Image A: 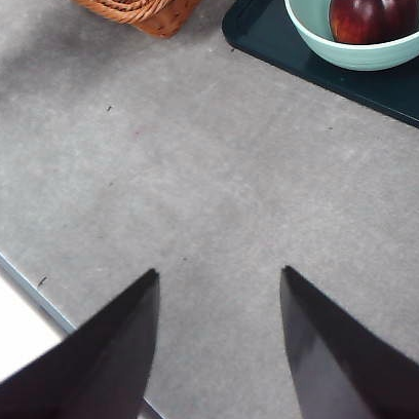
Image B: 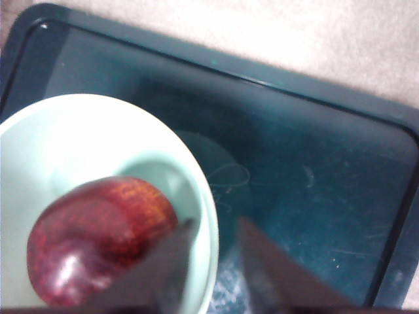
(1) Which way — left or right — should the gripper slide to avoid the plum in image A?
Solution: left
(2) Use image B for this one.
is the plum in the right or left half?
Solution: left
